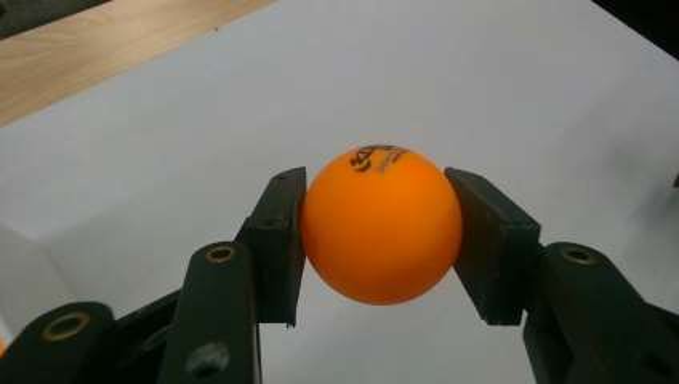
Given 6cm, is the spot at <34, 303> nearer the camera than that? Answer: no
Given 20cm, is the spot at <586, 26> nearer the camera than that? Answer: no
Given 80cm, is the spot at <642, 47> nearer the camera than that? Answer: yes
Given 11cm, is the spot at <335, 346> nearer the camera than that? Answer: no
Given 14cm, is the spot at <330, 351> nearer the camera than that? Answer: no
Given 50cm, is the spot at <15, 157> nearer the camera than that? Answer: yes
